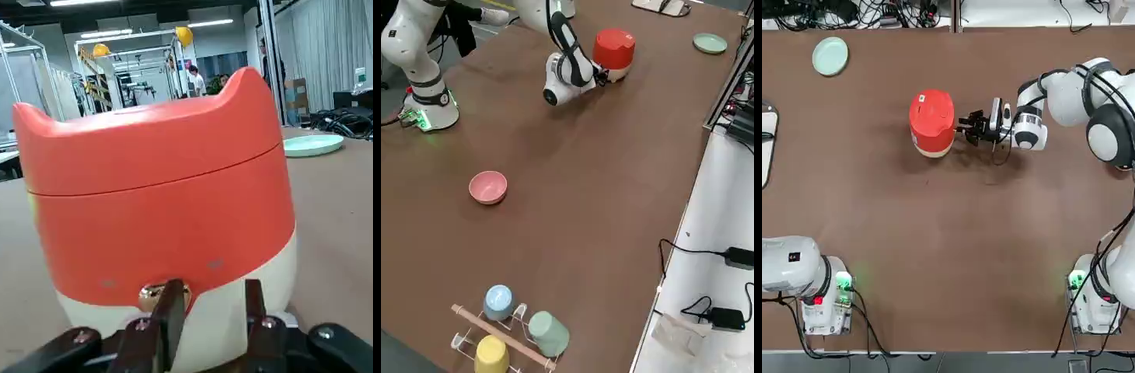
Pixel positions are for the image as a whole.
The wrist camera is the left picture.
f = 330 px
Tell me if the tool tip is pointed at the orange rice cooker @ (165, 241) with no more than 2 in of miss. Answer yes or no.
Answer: Yes
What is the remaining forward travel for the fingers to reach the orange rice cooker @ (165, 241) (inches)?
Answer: 0.5 in
